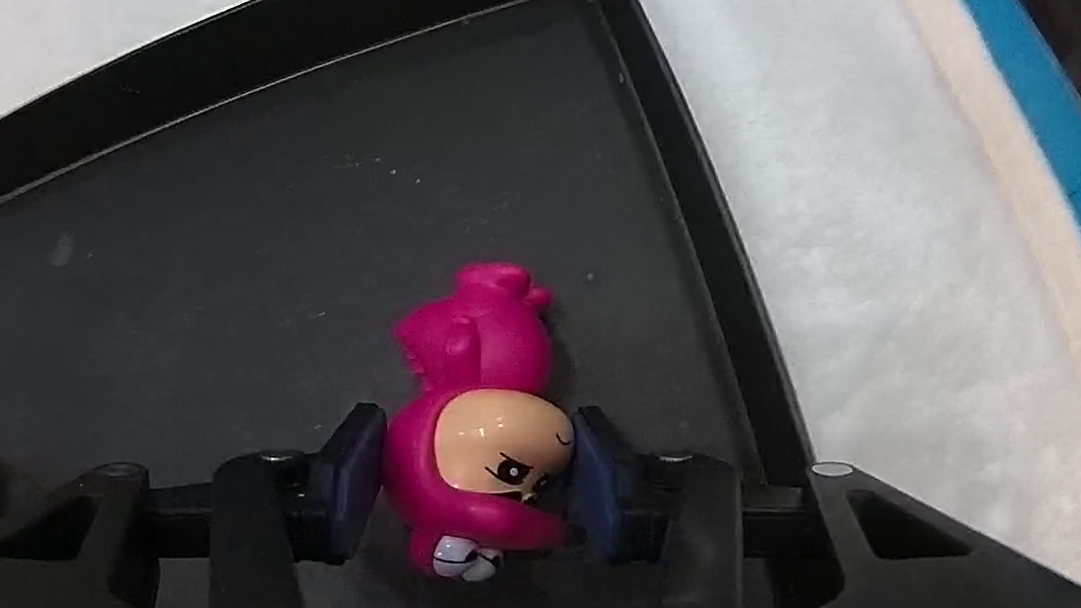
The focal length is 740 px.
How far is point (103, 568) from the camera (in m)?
0.064
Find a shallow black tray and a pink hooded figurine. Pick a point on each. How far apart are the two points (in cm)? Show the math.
Shallow black tray: pixel (169, 268), depth ≈ 20.3 cm
Pink hooded figurine: pixel (476, 447), depth ≈ 12.0 cm
Difference in the image plane ≈ 9.5 cm
Depth difference = 20.3 - 12.0 = 8.3 cm
Straight-line distance = sqrt(difference in the image plane^2 + depth difference^2) = sqrt(9.5^2 + 8.3^2) = 12.6 cm
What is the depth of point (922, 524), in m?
0.072
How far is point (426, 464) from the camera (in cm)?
12.2
